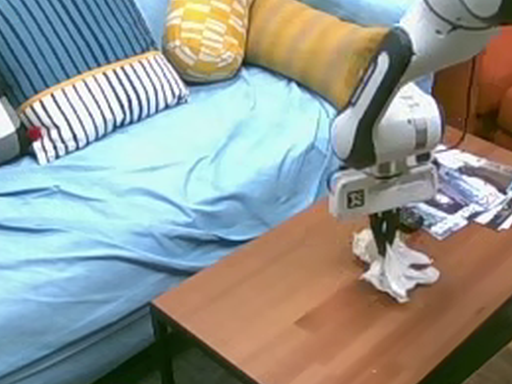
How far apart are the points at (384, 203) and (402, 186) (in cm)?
4.4
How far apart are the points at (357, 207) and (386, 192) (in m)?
0.059
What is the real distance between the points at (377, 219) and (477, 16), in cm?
47.9
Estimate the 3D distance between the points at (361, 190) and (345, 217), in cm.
5.4
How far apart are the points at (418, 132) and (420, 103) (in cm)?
4.9
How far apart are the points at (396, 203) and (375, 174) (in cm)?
8.5
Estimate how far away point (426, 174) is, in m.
1.359
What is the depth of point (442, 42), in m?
1.011
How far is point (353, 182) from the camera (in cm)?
130.9
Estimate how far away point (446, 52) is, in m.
1.019
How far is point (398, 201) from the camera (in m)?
1.359
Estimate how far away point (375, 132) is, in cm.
113.0
